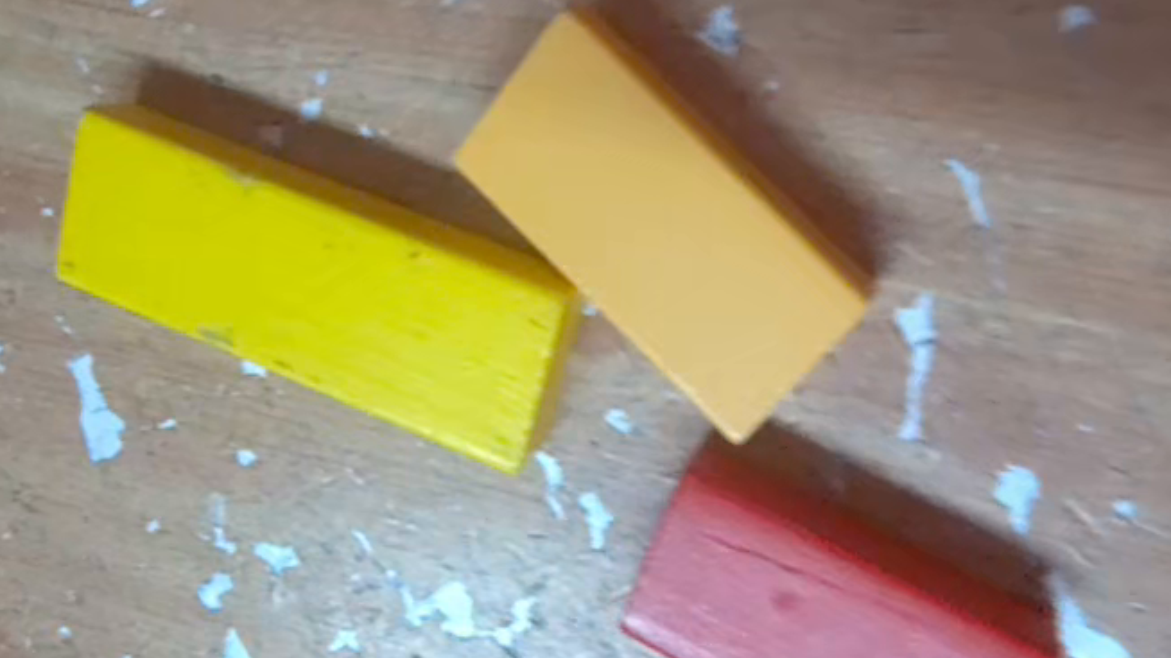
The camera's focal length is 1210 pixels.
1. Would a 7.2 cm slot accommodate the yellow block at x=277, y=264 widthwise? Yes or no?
yes
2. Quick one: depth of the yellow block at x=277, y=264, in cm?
about 20.1 cm
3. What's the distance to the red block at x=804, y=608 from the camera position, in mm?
about 184 mm
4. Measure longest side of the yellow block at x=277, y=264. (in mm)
about 92 mm
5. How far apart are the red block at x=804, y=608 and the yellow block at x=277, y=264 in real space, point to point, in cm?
about 10.0 cm
